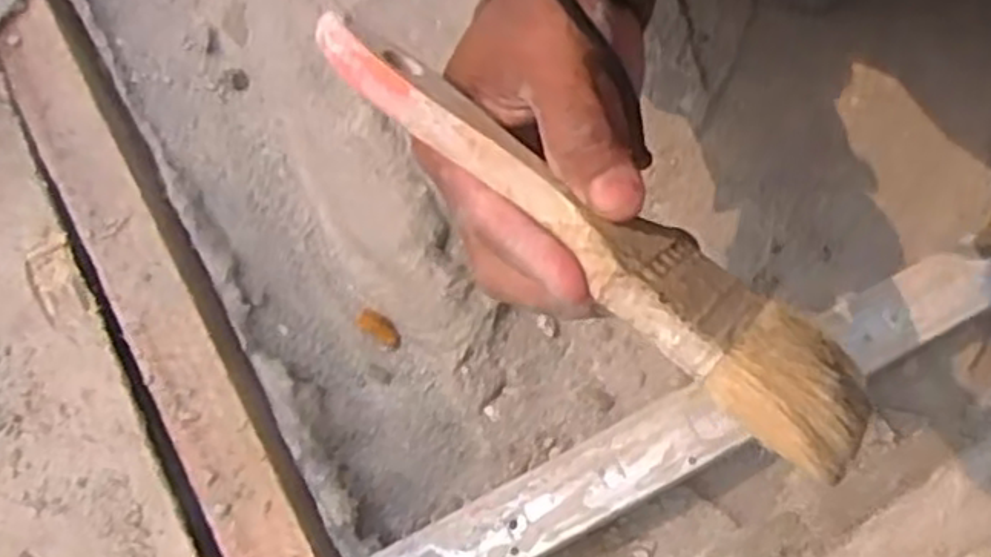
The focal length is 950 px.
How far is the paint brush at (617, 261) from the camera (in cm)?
27.7
